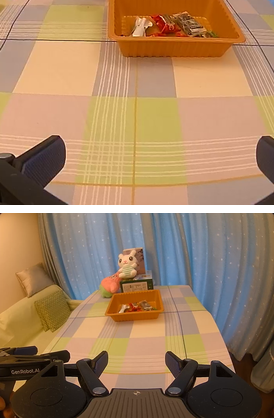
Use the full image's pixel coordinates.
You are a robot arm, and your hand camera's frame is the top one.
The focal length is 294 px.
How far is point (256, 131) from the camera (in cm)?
45.9
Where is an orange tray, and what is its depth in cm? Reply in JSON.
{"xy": [175, 51], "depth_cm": 58.9}
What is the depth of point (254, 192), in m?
0.364
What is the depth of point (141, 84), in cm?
52.8
